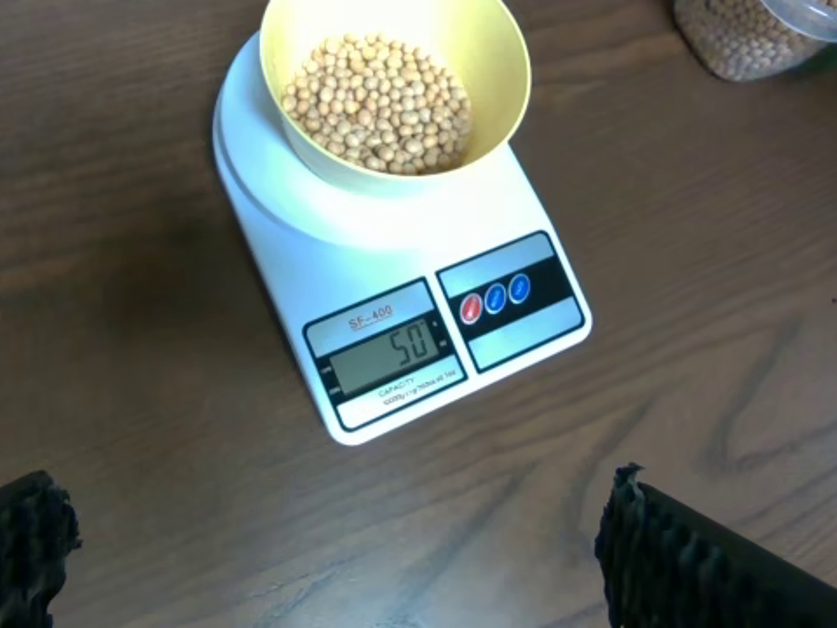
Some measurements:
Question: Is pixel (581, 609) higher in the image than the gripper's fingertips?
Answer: No.

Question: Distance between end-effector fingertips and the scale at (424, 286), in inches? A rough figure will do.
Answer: I'd put it at 8 inches.

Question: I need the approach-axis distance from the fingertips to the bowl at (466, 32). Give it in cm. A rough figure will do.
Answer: 24 centimetres from the fingertips.

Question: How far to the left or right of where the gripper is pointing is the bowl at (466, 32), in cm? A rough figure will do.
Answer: From here, 6 centimetres to the right.

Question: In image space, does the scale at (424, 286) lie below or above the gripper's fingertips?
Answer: The scale at (424, 286) appears above the gripper's fingertips in the photo.

